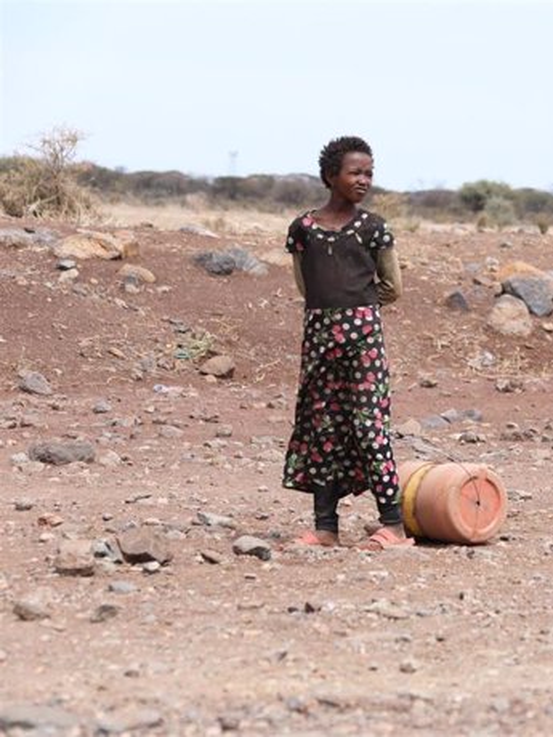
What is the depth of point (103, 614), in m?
9.812
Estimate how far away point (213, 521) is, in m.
13.109
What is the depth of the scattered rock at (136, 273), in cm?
2612.5
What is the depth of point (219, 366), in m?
23.312
